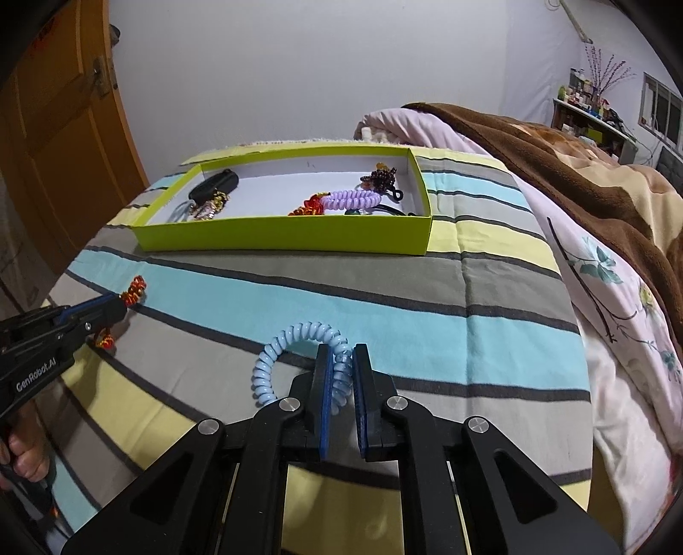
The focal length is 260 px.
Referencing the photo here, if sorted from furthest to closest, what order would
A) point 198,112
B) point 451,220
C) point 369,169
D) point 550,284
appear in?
point 198,112 > point 369,169 > point 451,220 > point 550,284

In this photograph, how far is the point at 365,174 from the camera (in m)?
0.28

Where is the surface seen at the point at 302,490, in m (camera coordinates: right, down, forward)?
(-0.017, 0.093, 0.092)

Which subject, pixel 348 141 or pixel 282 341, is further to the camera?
pixel 348 141

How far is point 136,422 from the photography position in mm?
109

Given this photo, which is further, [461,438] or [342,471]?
[342,471]

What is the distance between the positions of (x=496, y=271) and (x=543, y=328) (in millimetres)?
54

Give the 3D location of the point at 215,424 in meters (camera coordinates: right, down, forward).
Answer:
(-0.036, 0.040, 0.063)

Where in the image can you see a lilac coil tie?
(351, 199)

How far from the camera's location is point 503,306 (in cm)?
14.6

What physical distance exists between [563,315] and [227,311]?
237 mm

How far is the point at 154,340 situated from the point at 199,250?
3.67 inches

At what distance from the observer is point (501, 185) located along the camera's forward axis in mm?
258

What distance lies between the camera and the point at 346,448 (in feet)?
0.35

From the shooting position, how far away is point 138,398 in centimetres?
12.0

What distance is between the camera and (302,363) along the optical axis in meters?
0.14

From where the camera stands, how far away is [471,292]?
0.516ft

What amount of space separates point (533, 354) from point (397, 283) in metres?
0.10

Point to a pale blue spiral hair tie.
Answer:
(298, 337)
